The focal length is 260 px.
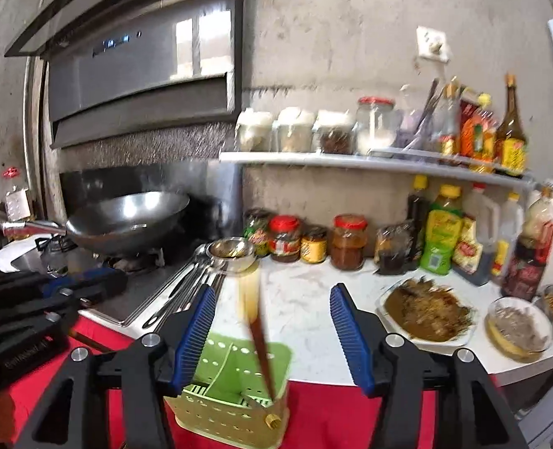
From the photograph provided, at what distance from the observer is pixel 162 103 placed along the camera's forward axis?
0.64 metres

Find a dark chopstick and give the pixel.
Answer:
(262, 351)

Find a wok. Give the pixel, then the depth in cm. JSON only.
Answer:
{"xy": [131, 220], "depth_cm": 71.0}

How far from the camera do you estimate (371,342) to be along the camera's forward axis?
0.08 m

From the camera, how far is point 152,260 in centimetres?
61.2

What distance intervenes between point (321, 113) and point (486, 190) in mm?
489

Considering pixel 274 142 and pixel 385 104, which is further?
pixel 274 142

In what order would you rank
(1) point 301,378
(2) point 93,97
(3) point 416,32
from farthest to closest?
(2) point 93,97 → (3) point 416,32 → (1) point 301,378

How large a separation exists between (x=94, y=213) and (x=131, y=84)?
0.42 m

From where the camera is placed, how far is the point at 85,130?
28.28 inches

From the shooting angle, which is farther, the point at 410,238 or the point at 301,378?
the point at 410,238

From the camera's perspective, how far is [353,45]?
51.4cm

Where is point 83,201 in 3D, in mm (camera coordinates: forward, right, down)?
(873, -828, -101)

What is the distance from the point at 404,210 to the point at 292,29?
0.57m

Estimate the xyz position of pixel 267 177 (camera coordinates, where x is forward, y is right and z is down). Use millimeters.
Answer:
(690, -23, -127)

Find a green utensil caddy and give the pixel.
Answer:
(235, 403)

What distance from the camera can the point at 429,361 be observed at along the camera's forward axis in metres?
0.07

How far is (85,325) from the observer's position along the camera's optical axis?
0.38 metres

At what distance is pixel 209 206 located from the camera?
74.7cm

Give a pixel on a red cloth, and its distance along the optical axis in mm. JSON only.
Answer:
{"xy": [335, 432], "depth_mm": 239}

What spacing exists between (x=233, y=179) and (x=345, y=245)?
35.2 centimetres
